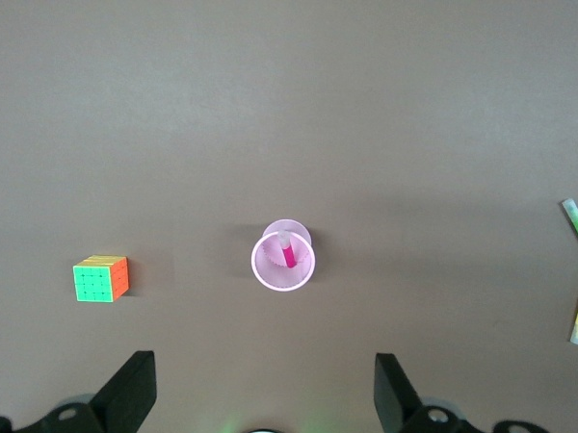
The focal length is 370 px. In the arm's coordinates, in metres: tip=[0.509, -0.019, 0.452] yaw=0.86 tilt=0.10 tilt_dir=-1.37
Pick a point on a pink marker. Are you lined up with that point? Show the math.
Pink marker: at (282, 235)
Where the gripper would land: (296, 237)
Offset right in the picture ≈ -0.019 m
Offset up in the picture ≈ 0.004 m
Picture right, in the arm's axes = (cos(yaw), sin(yaw)) = (cos(0.86), sin(0.86)) = (0.652, 0.758)
Picture up, in the arm's axes = (-sin(yaw), cos(yaw)) = (-0.758, 0.652)
Move = offset right × picture right + offset up × picture up = -0.019 × (0.652, 0.758) + 0.004 × (-0.758, 0.652) = (-0.015, -0.012) m
Target = tip + move = (0.509, -0.019) + (-0.015, -0.012) = (0.494, -0.031) m
Distance to move = √((-0.015)² + (-0.012)²) = 0.019 m
Lined up (within 0.02 m)? 0.019 < 0.02, so yes
